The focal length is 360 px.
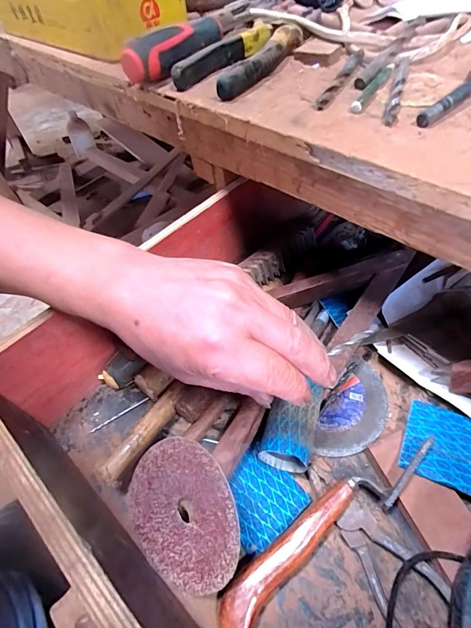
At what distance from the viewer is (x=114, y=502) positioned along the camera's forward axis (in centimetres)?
28.3

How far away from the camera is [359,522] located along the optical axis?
0.25m

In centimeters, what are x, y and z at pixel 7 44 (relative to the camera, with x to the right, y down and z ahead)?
(-27.8, -33.0, 44.0)

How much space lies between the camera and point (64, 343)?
29.6 cm

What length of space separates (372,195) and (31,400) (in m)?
0.31

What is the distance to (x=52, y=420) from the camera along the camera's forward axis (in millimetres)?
325

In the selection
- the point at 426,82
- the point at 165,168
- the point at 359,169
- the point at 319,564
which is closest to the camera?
the point at 359,169

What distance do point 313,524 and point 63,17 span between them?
1.657 feet

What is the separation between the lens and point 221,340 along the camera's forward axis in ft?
0.63

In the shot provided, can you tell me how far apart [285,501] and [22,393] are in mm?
221

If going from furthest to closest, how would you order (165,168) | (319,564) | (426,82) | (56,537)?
1. (165,168)
2. (426,82)
3. (319,564)
4. (56,537)

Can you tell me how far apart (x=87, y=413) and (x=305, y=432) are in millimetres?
201

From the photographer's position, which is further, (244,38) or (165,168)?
(165,168)

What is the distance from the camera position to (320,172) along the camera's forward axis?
0.877 ft

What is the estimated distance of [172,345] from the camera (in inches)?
7.88

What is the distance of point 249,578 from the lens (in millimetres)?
233

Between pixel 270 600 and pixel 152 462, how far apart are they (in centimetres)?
12.0

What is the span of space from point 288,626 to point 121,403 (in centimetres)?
21.1

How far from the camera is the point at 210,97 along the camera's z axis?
11.18 inches

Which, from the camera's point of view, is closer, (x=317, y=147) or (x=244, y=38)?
(x=317, y=147)

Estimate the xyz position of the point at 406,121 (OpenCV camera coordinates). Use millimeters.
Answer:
(118, -132, 239)

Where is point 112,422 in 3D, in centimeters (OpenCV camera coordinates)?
(-11.1, 9.8, 32.7)

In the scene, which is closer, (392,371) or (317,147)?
(317,147)
